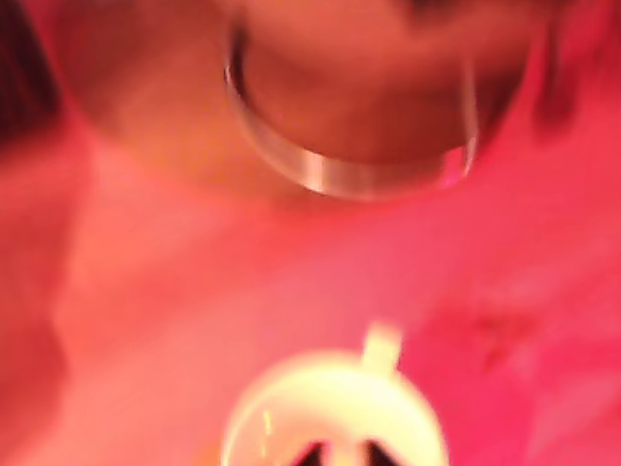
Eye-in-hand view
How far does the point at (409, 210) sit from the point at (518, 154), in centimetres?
7.3 centimetres
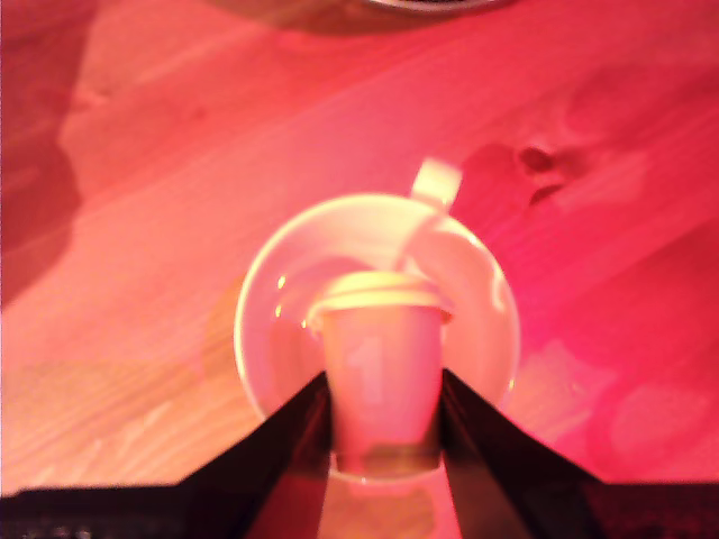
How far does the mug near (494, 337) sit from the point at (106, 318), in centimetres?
16.4 centimetres
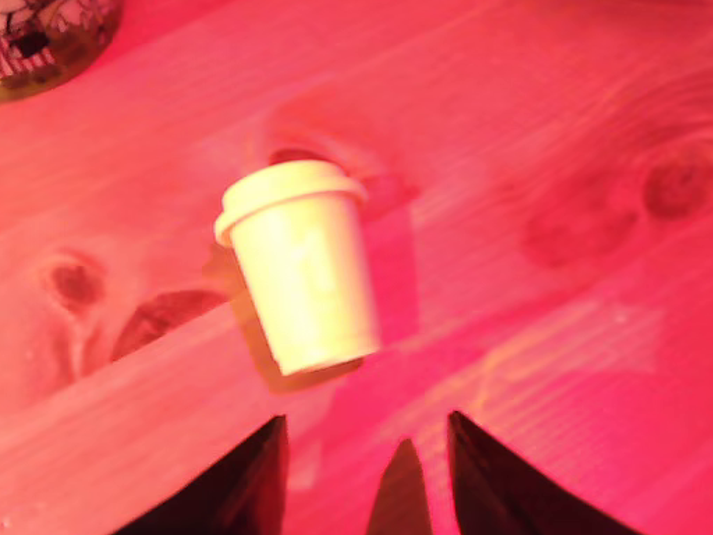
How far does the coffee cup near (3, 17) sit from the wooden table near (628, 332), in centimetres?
17.5 centimetres
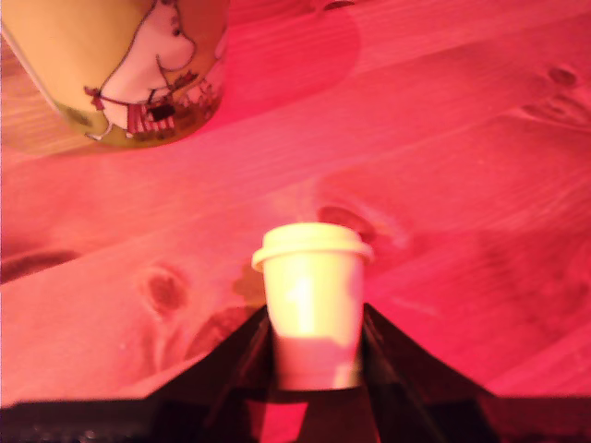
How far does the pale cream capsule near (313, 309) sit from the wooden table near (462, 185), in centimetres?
9.9 centimetres
